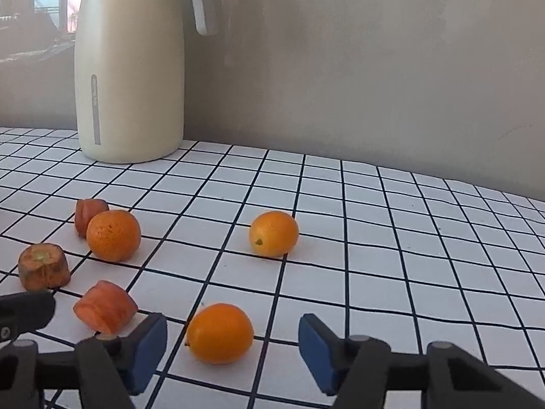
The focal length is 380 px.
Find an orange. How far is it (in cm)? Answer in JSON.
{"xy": [219, 332], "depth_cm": 18.3}
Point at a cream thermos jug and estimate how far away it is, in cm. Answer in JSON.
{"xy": [129, 56], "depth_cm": 36.0}
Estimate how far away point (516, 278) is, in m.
0.266
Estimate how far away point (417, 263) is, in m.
0.283
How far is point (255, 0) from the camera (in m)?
0.421
